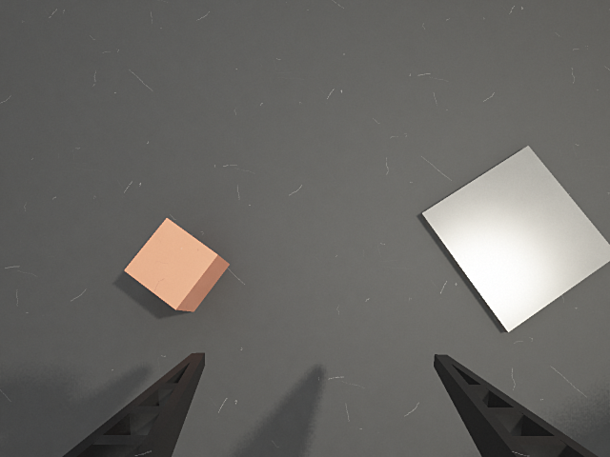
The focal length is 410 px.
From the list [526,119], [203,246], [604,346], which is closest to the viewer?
[203,246]

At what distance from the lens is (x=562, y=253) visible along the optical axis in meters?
0.25

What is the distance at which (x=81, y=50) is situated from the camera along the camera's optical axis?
292mm

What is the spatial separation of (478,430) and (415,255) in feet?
0.47

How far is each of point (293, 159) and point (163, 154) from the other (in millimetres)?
87

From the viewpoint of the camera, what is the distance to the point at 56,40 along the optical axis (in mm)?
294

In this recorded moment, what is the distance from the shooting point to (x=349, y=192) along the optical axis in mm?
268

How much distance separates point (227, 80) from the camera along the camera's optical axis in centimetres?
28.7

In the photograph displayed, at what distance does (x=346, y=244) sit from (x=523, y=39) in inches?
7.84

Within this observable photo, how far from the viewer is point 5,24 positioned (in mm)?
298

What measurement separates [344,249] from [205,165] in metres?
0.11

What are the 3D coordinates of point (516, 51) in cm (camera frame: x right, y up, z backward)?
(15.1, 12.6, -29.2)

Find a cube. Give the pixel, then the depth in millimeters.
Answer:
(176, 267), 220 millimeters

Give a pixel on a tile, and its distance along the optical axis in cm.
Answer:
[518, 238], 25.5 cm

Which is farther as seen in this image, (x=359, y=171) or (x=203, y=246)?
(x=359, y=171)

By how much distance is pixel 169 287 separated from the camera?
21.8cm

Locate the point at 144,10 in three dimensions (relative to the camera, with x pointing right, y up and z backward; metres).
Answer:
(-0.118, 0.160, -0.300)

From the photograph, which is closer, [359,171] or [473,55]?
[359,171]

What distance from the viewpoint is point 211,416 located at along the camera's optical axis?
0.777 ft
